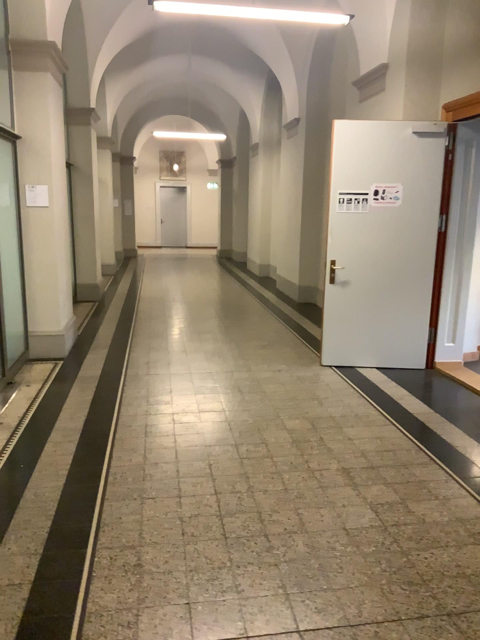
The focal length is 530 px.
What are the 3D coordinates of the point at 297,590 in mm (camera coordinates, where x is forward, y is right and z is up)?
(2205, 242, -1146)

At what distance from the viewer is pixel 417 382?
191 inches

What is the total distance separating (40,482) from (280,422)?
1.70 meters

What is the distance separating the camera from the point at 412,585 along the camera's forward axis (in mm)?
2238

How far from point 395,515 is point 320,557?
56 cm

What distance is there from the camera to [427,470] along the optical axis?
324cm

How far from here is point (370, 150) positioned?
195 inches

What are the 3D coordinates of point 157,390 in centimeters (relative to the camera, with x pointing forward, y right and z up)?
(455, -69, -66)

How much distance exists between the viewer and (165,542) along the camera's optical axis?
2.49 m

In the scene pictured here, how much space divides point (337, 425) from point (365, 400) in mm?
608

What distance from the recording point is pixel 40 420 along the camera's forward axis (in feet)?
12.8

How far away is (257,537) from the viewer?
100 inches

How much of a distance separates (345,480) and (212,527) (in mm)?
896

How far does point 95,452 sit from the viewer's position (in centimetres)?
337

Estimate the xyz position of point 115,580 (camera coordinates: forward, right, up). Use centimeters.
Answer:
(224, -52, -112)

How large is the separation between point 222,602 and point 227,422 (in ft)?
5.94

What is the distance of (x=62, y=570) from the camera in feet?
7.52
